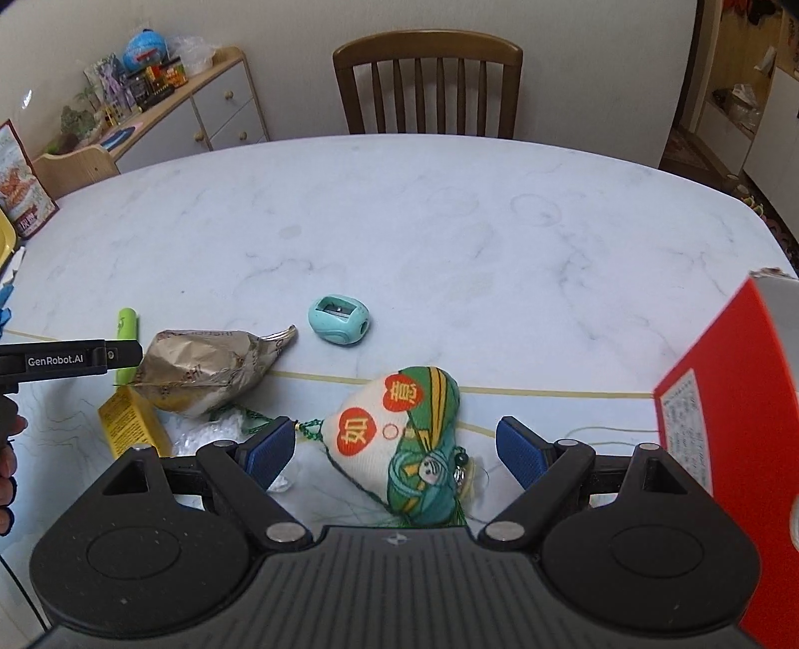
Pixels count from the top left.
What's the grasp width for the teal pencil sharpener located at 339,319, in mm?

39 mm

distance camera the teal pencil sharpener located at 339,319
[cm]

22.0 cm

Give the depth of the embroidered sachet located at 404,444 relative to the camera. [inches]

6.1 in

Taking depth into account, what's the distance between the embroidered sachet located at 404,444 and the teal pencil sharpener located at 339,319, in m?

0.094 m

